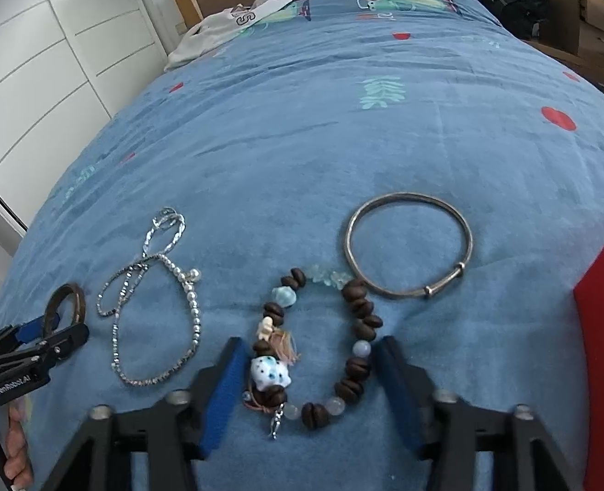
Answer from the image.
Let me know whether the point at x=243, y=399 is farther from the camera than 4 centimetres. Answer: Yes.
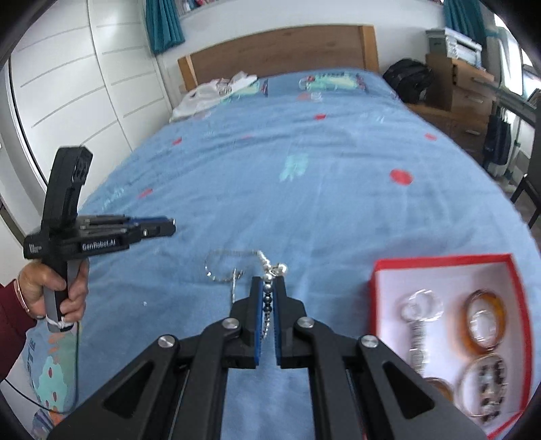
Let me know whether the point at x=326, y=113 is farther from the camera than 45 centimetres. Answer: Yes.
